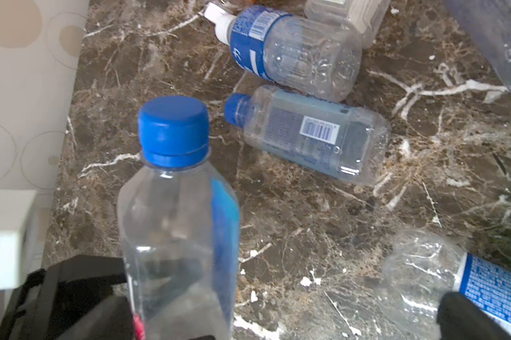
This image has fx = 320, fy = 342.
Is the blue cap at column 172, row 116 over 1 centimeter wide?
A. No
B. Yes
B. Yes
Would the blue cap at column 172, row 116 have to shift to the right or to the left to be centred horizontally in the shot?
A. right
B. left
A. right
